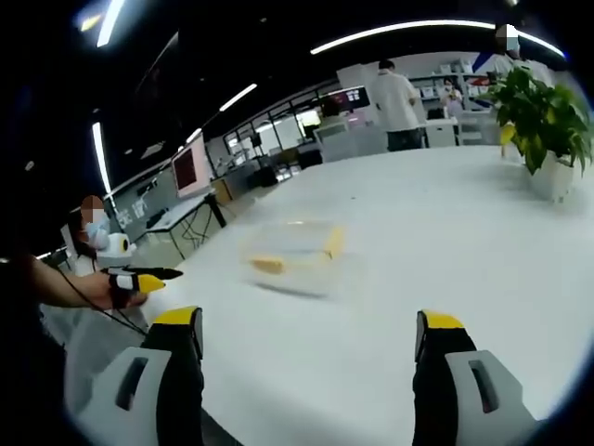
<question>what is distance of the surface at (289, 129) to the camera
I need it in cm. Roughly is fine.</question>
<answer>497 cm</answer>
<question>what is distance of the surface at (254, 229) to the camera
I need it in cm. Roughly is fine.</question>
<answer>62 cm</answer>
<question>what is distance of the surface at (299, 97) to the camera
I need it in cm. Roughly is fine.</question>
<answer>462 cm</answer>
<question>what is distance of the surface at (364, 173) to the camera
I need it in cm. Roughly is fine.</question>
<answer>76 cm</answer>
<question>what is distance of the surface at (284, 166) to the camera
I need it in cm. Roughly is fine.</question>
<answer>495 cm</answer>
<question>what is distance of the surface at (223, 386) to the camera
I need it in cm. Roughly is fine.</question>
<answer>18 cm</answer>
